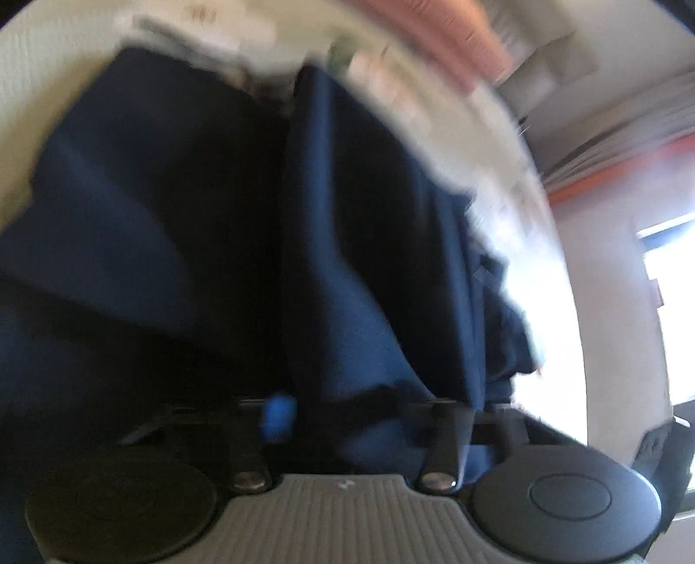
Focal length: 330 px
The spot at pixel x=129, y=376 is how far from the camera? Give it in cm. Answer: 12.4 centimetres or so.
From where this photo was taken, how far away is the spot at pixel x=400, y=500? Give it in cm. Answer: The camera is 5.4 centimetres from the spot at pixel x=400, y=500.
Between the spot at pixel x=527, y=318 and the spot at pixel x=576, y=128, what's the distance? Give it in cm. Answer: Roughly 169.2 centimetres in a straight line.
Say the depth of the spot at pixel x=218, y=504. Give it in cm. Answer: About 5.1 centimetres from the camera.
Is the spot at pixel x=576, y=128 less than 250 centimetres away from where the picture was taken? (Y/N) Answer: Y.
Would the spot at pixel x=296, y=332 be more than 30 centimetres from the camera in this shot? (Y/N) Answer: N.
